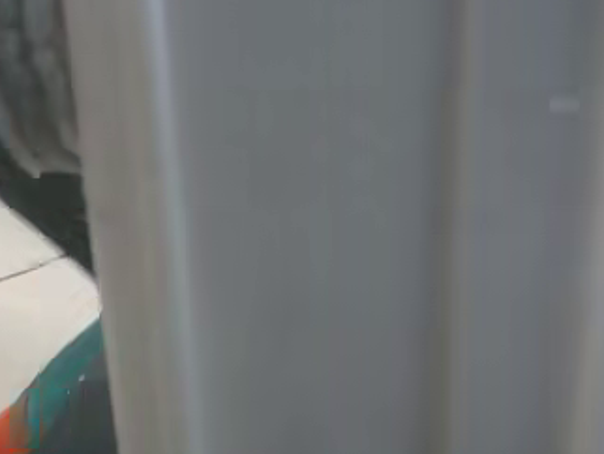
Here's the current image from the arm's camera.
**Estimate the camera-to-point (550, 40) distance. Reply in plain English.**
About 5.7 cm from the camera.

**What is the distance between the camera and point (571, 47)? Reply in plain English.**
I'd estimate 5.8 cm.

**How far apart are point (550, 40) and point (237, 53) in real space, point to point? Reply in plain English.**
Around 2.2 cm, point to point.

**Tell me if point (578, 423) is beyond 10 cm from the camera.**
No

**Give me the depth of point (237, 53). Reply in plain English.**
Somewhere near 5.4 cm.

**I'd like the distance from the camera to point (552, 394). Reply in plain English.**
6.1 cm or so.

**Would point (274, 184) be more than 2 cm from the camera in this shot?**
Yes

